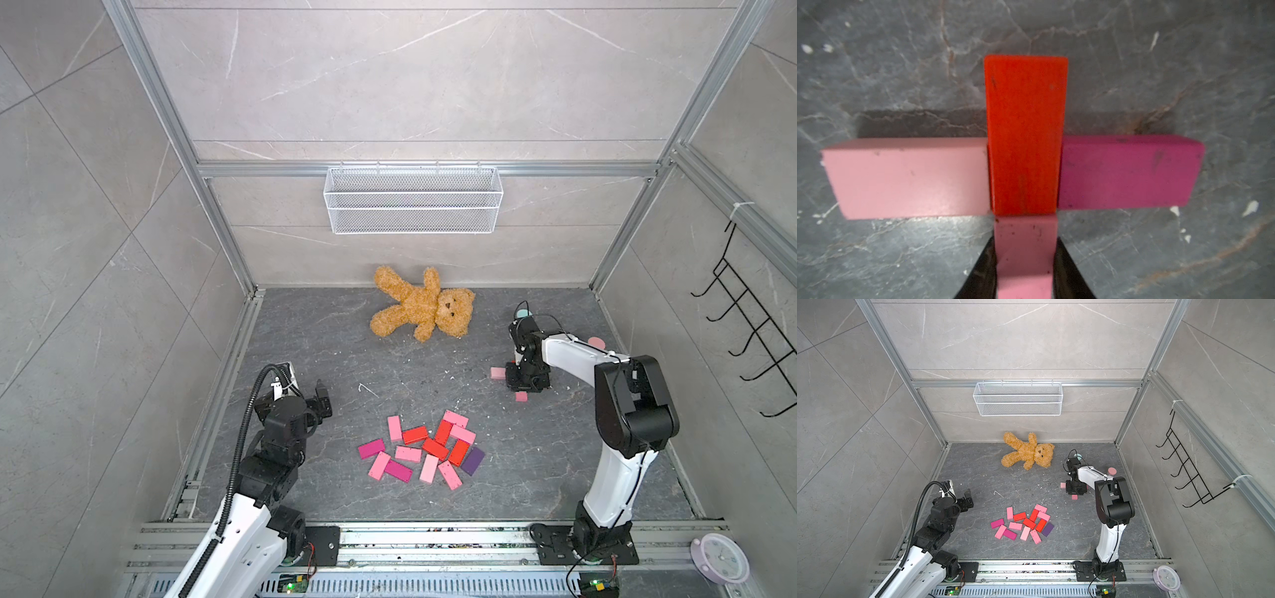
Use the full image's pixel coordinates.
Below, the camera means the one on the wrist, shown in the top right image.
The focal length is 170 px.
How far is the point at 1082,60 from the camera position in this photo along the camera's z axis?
7.0 cm

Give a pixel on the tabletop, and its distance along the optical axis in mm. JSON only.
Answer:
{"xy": [874, 259], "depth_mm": 95}

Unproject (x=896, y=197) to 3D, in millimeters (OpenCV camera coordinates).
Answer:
(-52, 18, 67)

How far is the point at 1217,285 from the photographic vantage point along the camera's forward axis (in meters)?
0.12

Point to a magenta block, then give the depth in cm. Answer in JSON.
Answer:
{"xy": [1128, 171], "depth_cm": 7.0}

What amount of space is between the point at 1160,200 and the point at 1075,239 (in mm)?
48

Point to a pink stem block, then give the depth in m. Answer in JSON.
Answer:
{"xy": [1026, 259], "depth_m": 0.078}

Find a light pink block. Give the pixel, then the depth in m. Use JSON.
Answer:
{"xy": [909, 178], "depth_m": 0.065}

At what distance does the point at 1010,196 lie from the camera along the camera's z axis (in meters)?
0.07

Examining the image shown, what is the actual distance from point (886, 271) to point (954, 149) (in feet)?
0.31

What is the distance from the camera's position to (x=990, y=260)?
7.5cm

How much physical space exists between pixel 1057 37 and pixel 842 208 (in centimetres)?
10.8

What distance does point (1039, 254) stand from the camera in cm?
7.7

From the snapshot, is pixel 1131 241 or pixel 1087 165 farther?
pixel 1131 241

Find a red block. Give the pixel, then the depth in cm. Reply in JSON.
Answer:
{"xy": [1026, 135], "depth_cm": 6.1}

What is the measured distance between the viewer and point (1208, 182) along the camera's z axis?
92 millimetres

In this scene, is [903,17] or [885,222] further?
[885,222]

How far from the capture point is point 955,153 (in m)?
0.06

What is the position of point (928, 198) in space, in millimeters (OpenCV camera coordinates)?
(-40, 18, 68)

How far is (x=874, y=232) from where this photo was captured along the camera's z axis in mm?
89

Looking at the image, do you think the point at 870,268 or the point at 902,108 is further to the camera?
the point at 870,268

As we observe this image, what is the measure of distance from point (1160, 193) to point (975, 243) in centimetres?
9.6
